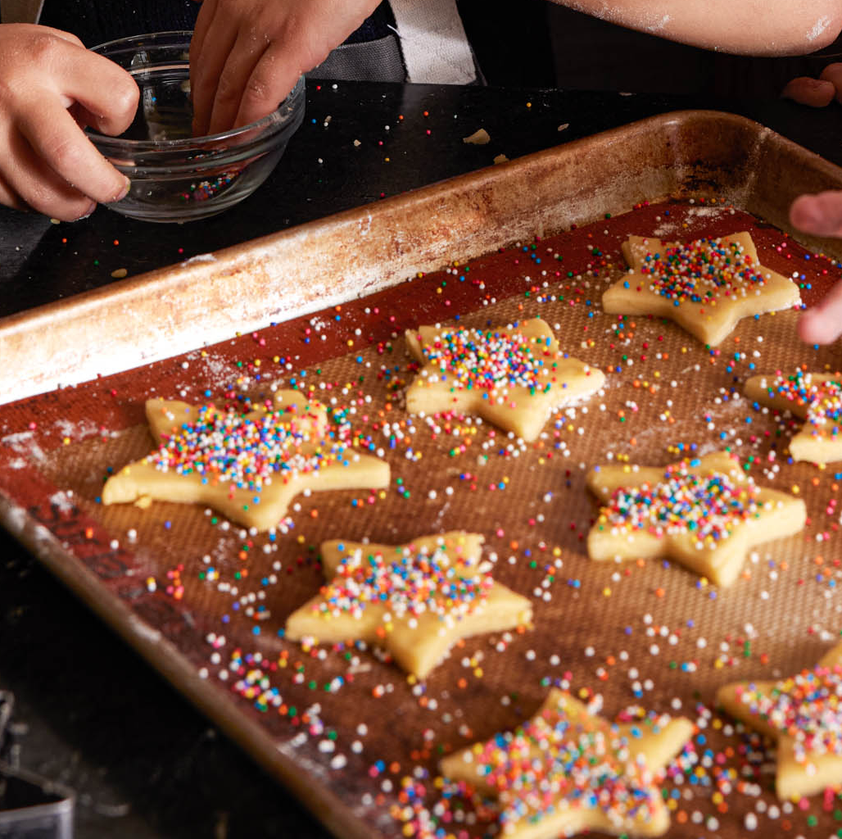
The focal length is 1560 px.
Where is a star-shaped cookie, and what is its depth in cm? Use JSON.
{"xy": [243, 458], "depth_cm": 56.7}
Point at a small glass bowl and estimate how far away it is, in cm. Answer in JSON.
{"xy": [172, 147], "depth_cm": 62.9}
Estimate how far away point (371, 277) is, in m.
0.650
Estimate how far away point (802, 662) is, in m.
0.518
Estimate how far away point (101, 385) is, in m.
0.606
